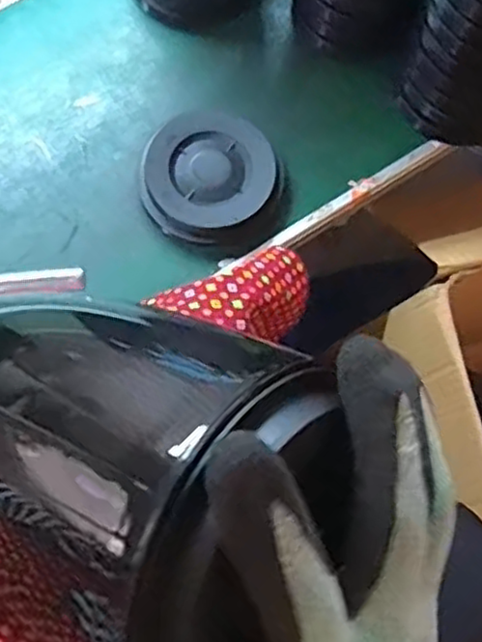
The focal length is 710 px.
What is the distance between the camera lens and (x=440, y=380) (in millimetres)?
631

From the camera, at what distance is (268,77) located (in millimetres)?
657

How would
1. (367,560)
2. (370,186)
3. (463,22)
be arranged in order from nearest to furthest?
1. (367,560)
2. (463,22)
3. (370,186)

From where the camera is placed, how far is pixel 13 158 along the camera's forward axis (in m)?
0.613

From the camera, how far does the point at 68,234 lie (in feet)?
1.975

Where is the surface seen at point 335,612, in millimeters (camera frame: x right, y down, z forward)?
(26, 79, 195)

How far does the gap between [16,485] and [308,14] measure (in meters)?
0.514

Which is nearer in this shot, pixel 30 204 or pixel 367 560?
pixel 367 560

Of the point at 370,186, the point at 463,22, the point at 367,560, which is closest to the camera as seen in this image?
the point at 367,560

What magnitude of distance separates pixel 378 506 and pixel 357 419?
26 mm

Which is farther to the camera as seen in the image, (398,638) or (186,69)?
(186,69)

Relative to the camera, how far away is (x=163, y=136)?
60.3 centimetres

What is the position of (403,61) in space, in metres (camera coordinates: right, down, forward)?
(0.147, -0.236, 0.640)

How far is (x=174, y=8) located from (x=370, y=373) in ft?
1.838

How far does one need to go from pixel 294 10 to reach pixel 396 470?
22.15 inches

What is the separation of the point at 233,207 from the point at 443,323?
0.216 m

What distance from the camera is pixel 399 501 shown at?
211mm

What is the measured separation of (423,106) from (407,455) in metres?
0.505

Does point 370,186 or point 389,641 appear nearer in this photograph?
point 389,641

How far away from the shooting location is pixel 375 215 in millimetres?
1003

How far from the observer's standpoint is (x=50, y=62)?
2.094ft

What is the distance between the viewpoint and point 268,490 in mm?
178

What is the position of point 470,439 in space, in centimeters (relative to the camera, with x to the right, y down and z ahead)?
(19.5, 10.1, 61.0)
